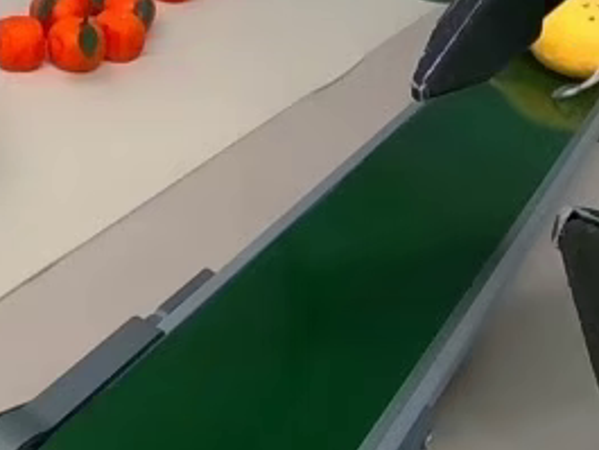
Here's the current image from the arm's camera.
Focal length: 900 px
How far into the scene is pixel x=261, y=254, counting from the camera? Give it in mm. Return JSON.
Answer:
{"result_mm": 368}
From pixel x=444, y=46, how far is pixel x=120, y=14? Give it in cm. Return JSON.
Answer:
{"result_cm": 46.0}
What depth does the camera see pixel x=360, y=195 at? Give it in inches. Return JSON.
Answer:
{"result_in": 16.6}
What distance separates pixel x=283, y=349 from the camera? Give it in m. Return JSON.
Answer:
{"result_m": 0.326}
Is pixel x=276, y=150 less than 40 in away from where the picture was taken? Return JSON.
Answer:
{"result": true}
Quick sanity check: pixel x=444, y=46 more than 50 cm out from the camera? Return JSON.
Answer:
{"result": false}
